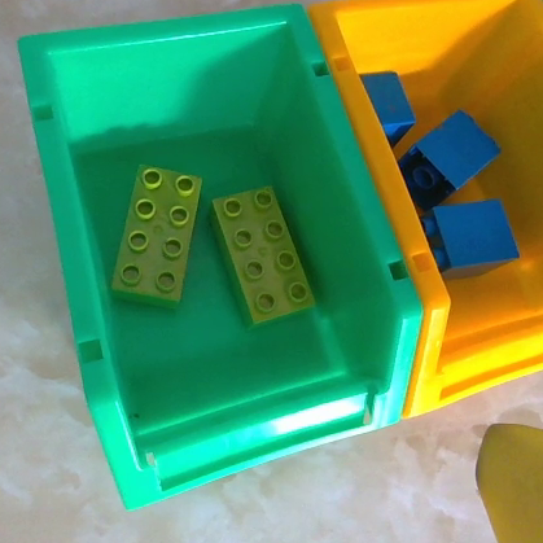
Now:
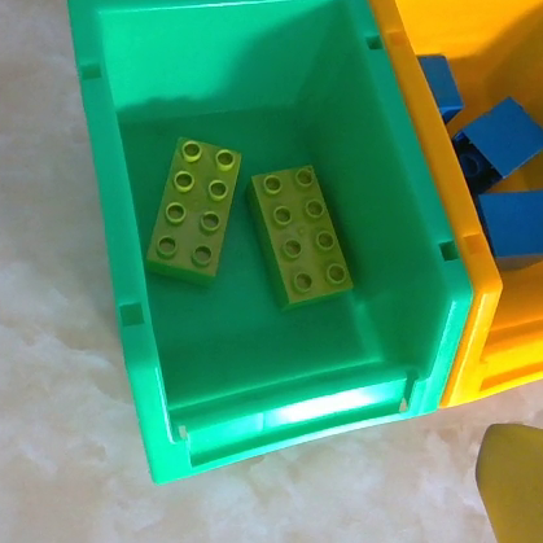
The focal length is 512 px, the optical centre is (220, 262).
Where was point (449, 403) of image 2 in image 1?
[410, 414]
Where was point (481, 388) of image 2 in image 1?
[441, 396]
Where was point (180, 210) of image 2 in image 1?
[143, 238]
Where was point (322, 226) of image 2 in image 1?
[282, 246]
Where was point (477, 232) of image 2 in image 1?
[424, 250]
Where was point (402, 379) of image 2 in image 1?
[363, 393]
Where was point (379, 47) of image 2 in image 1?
[324, 73]
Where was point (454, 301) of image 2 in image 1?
[405, 318]
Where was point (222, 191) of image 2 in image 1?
[183, 216]
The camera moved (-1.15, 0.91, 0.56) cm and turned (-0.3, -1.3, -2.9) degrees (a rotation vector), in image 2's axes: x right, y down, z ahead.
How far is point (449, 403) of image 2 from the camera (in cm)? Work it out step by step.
Match in image 1: (410, 414)
Lens distortion: small
With the camera's turn undone = (410, 414) rotated by (0.3, 1.3, 2.9) degrees = (415, 422)
Parallax in x = 415 - 449 = -34 px
Pixels from centre = 415 - 220 = 195 px
Depth = (focal length · move right - pixels from centre · move ahead) / parallax = (512 · (-1.15) - 195 · 0.56) / (-34) = (-588.8 - 109.2) / (-34) = -698 / (-34) = 20.5 cm
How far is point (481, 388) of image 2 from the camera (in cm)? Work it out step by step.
Match in image 1: (441, 396)
Lens distortion: small
With the camera's turn undone = (441, 396) rotated by (0.3, 1.3, 2.9) degrees = (447, 406)
Parallax in x = 447 - 481 = -34 px
Pixels from centre = 447 - 220 = 227 px
Depth = (focal length · move right - pixels from centre · move ahead) / parallax = (512 · (-1.15) - 227 · 0.56) / (-34) = (-588.8 - 127.12) / (-34) = -715.92 / (-34) = 21.1 cm
